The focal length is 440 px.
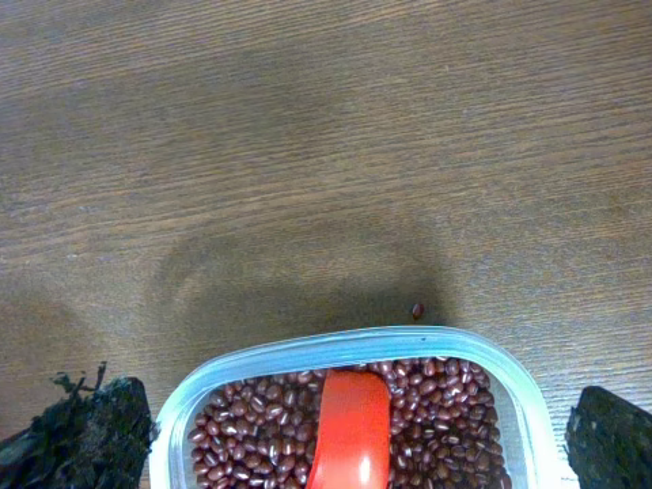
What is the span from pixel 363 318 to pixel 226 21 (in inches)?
7.67

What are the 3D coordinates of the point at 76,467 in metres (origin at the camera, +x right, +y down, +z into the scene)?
(-0.041, 0.037, 0.075)

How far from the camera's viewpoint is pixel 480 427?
19.3 cm

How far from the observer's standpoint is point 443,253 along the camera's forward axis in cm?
23.9

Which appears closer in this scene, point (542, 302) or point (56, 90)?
point (542, 302)

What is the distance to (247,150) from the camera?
26.2cm

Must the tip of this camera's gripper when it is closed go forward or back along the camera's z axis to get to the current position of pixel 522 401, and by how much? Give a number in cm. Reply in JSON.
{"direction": "forward", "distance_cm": 6.6}

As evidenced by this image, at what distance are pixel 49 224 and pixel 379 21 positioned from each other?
0.233m

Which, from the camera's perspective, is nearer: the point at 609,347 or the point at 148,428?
the point at 148,428

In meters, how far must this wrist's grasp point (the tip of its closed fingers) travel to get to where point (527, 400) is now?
0.098

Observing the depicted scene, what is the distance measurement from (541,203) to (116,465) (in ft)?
0.729

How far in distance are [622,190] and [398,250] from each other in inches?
4.94

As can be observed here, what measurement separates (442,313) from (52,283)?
0.766 feet

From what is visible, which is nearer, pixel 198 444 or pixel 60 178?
pixel 198 444

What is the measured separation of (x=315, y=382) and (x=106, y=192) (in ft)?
0.577

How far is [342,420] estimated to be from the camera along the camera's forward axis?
0.183 meters

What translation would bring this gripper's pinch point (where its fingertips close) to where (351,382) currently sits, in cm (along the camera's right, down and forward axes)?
(0.3, 2.6, 9.9)

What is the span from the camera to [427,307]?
0.786 ft

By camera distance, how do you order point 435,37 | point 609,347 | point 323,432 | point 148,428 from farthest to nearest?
point 435,37 > point 609,347 > point 323,432 > point 148,428

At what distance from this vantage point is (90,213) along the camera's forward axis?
0.911 feet

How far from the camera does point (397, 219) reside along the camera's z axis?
244 mm

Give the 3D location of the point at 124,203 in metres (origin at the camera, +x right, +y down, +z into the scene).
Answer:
(-0.120, -0.025, 0.274)

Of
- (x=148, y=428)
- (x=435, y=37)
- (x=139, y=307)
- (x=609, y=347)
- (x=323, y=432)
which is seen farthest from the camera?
(x=139, y=307)

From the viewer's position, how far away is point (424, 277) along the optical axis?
9.46 inches

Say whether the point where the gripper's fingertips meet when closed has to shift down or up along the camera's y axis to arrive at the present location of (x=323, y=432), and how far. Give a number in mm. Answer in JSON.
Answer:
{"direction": "down", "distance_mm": 43}

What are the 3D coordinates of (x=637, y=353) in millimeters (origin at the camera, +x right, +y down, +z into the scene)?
(166, 58, 219)

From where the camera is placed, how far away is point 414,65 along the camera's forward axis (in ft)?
0.813
